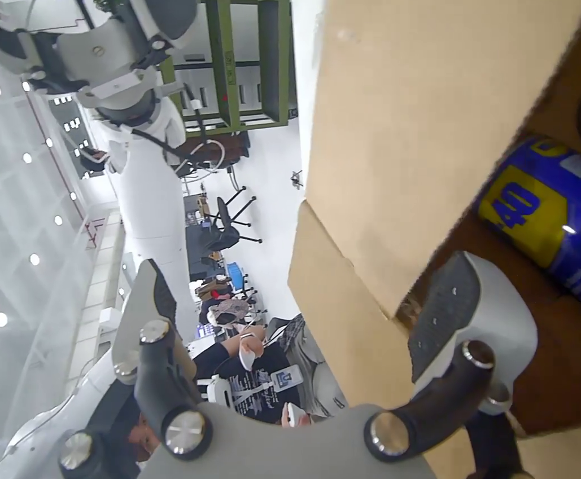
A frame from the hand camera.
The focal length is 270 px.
1. Camera-to-pixel [337, 404] range in metres?
It's 0.85 meters away.
2. Let me know the depth of pixel [170, 441]. In metres, please.
Approximately 0.05 meters.
3. How much farther from the viewer is pixel [250, 258] than pixel [212, 56] in metres?
Roughly 2.51 meters.
